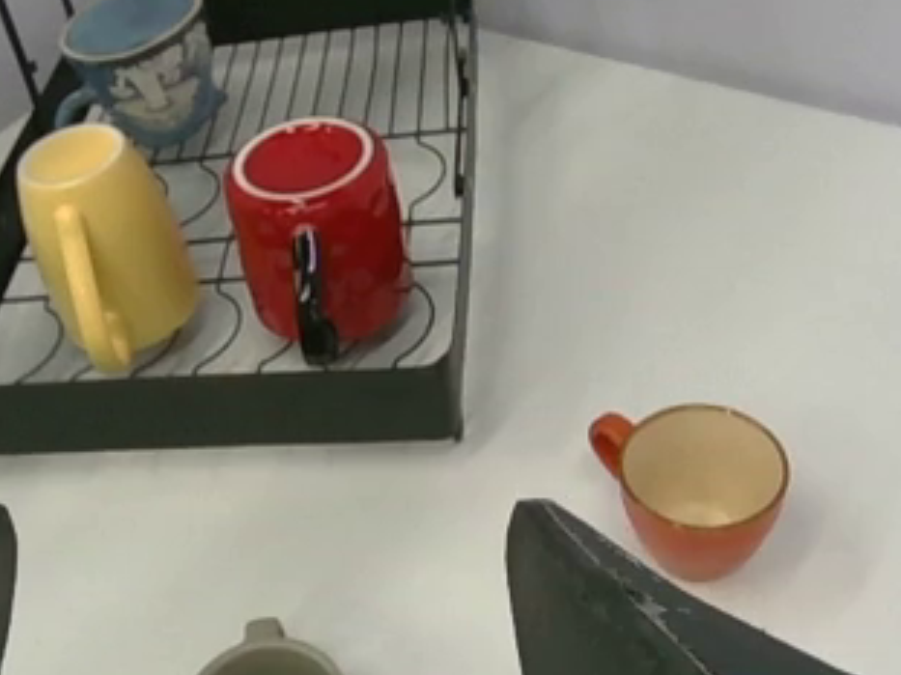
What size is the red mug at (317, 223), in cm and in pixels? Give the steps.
Real size ≈ 11.4 cm
Endpoints: (295, 123), (345, 343)
Size in the image = sqrt((345 - 295)^2 + (343 - 123)^2) = 226 px
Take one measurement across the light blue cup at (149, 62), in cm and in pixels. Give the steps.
Real size ≈ 8.6 cm
Endpoints: (70, 62), (210, 62)
Size in the image = 210 - 70 = 140 px
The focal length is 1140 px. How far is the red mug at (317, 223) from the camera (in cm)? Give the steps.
Depth = focal length * real size / size in the image = 1140 * 11.4 / 226 = 57.5 cm
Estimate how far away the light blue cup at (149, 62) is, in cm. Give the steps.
Depth = focal length * real size / size in the image = 1140 * 8.6 / 140 = 70.0 cm
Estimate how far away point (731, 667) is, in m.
0.09
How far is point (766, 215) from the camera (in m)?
0.62
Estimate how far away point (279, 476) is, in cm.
56.5
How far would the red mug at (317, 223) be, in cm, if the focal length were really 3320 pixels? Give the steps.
Depth = focal length * real size / size in the image = 3320 * 11.4 / 226 = 167.5 cm
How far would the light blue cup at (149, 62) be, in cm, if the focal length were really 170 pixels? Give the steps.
Depth = focal length * real size / size in the image = 170 * 8.6 / 140 = 10.4 cm
